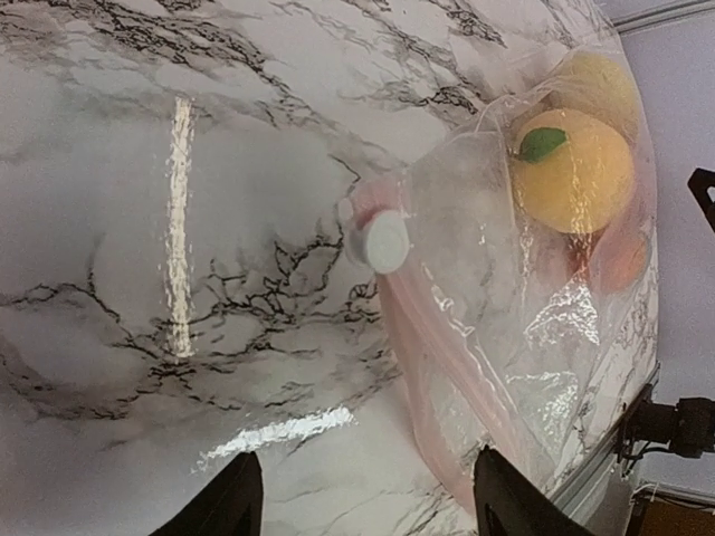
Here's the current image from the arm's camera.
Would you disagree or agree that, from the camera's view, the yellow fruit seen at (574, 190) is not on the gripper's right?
disagree
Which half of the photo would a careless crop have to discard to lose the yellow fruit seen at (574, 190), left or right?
right
